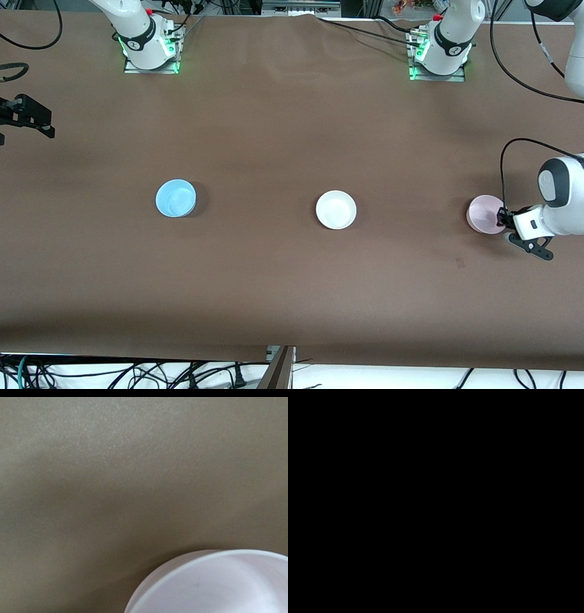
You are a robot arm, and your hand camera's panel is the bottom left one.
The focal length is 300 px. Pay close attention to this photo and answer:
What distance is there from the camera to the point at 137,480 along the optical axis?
14.8 cm

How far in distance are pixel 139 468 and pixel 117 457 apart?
12 mm

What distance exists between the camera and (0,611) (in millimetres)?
147

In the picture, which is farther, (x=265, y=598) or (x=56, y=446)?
(x=265, y=598)

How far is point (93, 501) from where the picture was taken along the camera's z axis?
0.146 m

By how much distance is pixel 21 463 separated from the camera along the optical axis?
0.139m

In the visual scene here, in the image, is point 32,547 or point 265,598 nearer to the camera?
point 32,547

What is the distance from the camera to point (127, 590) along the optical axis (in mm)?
156

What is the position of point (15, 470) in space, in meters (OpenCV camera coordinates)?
(-0.060, -0.016, 0.139)

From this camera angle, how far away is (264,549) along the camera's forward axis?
16.3cm

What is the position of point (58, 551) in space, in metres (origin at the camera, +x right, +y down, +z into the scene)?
(-0.043, 0.024, 0.147)

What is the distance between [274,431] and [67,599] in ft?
0.450

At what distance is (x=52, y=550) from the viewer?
0.480 feet

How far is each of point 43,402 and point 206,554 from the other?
4.02 inches

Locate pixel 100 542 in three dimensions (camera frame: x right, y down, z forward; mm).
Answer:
(-22, 19, 150)

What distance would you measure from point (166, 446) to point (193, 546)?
2.13 inches

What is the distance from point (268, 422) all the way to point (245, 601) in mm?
98

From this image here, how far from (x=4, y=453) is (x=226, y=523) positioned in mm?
115

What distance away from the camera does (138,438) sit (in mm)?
145

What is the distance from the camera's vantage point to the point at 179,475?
0.150 metres
